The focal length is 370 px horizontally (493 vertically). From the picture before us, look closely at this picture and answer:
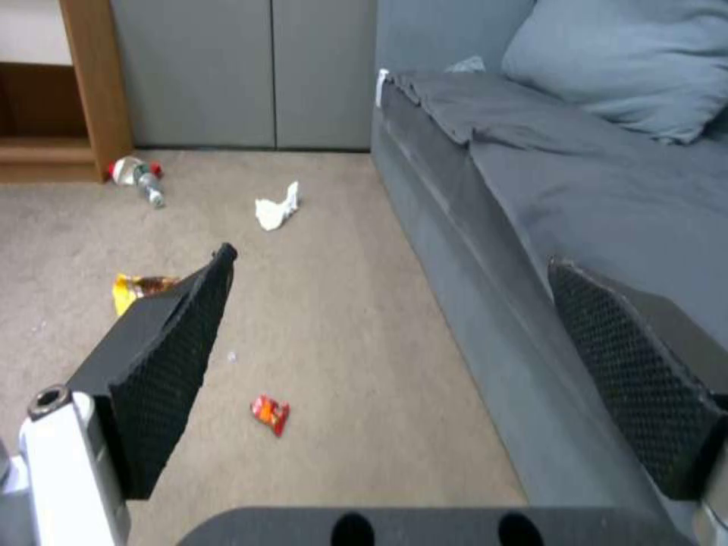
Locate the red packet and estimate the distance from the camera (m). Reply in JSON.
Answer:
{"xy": [270, 412], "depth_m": 0.560}

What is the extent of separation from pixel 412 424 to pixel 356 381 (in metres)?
0.11

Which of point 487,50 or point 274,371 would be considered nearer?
point 274,371

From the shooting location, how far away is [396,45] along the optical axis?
4.198 feet

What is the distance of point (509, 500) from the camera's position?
500mm

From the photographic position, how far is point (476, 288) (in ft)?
1.97

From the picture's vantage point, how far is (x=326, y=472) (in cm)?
50.8

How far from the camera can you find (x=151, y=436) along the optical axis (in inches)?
3.15

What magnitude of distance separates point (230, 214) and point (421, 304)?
605 mm

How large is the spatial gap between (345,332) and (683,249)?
1.701ft

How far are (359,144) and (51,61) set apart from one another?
1.02 metres

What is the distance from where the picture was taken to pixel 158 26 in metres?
1.30

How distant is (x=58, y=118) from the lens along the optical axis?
4.182 feet

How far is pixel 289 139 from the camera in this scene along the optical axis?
152.8 cm

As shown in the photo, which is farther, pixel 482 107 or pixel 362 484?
pixel 482 107

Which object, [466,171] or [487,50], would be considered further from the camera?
[487,50]

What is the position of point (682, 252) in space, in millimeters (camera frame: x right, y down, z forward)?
(312, -15, 360)

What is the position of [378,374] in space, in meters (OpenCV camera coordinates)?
(0.022, 0.132, 0.649)
